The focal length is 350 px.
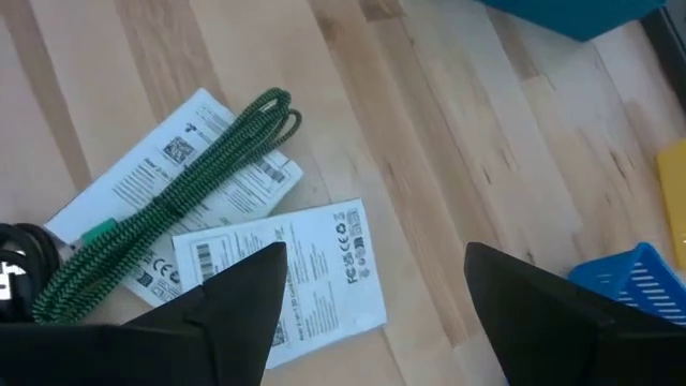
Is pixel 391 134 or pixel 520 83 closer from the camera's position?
pixel 391 134

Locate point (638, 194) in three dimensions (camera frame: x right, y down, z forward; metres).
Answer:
(0.299, 0.000, 0.350)

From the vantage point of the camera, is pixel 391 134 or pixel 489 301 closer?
pixel 489 301

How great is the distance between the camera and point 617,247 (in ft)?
1.073

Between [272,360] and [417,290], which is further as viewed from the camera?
[417,290]

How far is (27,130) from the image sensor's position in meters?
0.197

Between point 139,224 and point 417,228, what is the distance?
18.2 cm

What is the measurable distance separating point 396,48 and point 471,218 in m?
0.154

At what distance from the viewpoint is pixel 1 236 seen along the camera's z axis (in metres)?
0.174

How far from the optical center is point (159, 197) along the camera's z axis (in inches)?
7.28

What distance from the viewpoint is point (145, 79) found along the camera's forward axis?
0.731 feet

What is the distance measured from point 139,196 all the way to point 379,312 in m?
0.159

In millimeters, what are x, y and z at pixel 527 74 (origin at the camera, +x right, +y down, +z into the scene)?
(178, -117, 335)

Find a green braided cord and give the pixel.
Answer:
(172, 204)

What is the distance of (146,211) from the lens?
18.2cm

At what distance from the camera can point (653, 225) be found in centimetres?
34.8

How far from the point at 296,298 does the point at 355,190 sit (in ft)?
0.294

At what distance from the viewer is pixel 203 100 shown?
21.5 centimetres
